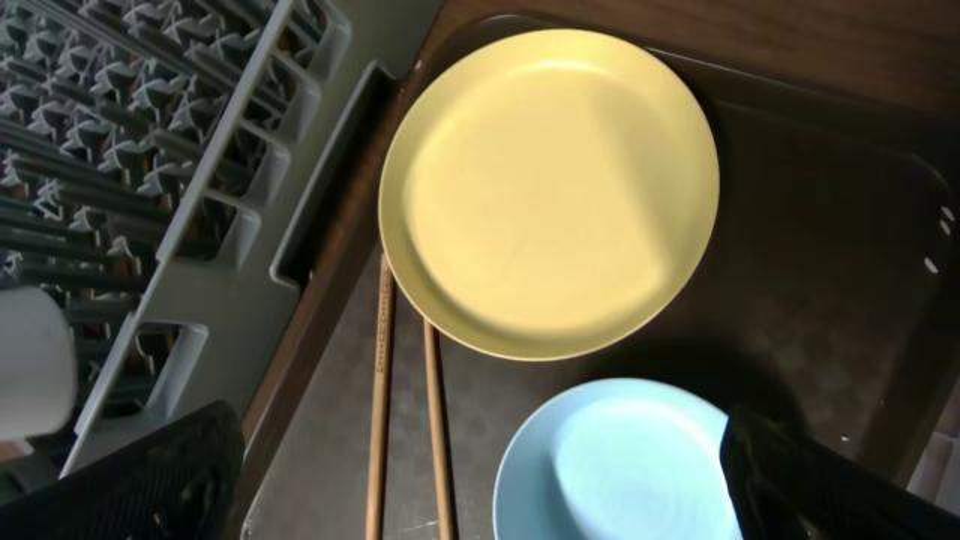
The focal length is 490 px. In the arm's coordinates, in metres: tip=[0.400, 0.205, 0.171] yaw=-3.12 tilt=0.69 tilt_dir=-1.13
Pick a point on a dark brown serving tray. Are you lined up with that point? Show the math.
Dark brown serving tray: pixel (804, 329)
Where the gripper would land, going straight down: (572, 398)
Gap right in the image: about 0.107 m
Gap up in the image: about 0.032 m
Image right, in the arm's axes = (cos(yaw), sin(yaw)) = (cos(-3.12), sin(-3.12)) = (-1.000, -0.022)
Image up, in the arm's axes = (-sin(yaw), cos(yaw)) = (0.022, -1.000)
Move = gap right * image right + gap up * image up = 0.107 * (-1.000, -0.022) + 0.032 * (0.022, -1.000) = (-0.106, -0.034) m
Goal = tip + move = (0.400, 0.205) + (-0.106, -0.034) = (0.294, 0.171) m
Length of the move = sqrt((-0.106)^2 + (-0.034)^2) = 0.111 m
Lined up (within 0.02 m)? 0.111 >= 0.02, so no
